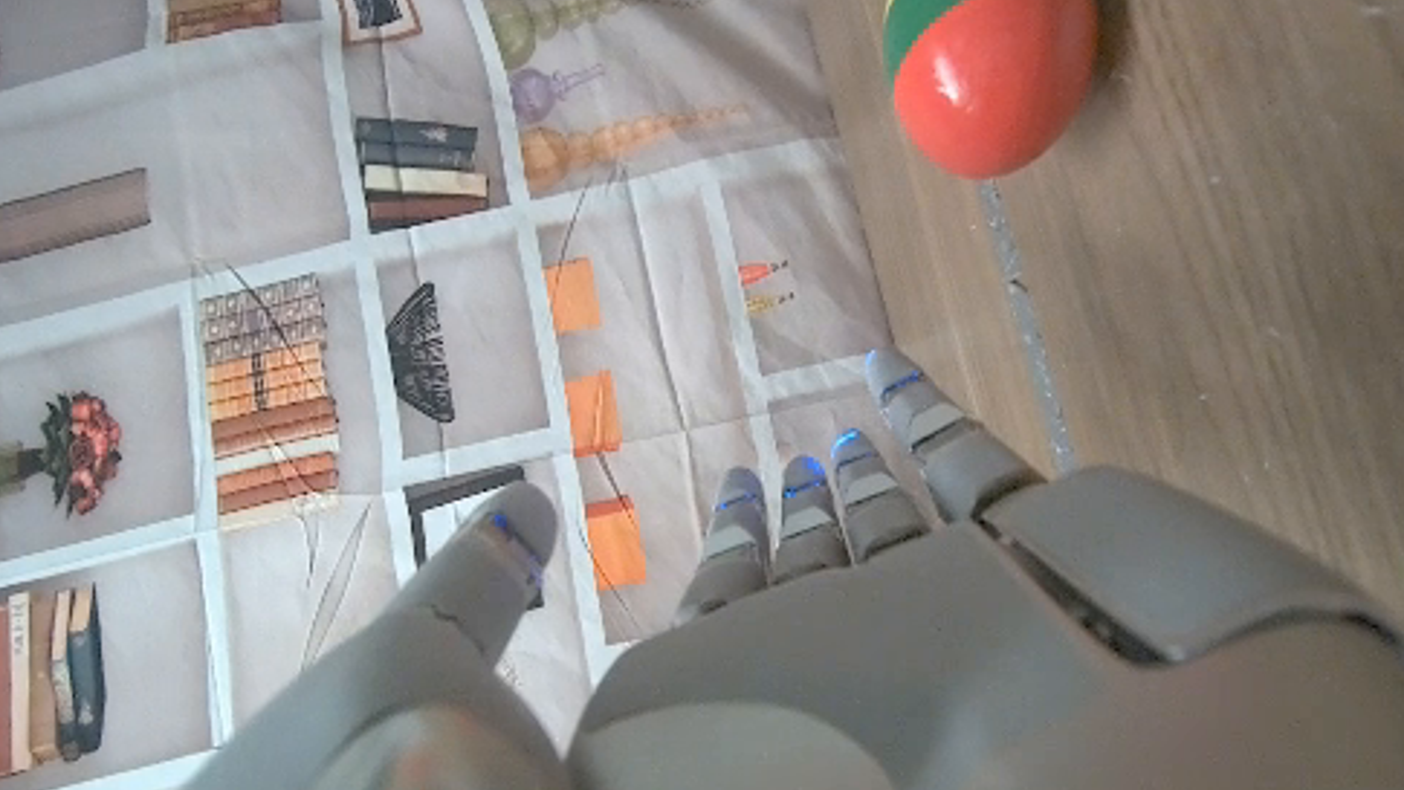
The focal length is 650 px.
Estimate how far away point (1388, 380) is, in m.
0.121
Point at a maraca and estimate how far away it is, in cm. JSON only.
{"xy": [994, 4], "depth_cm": 15.8}
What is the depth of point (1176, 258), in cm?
17.0
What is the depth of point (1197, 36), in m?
0.146
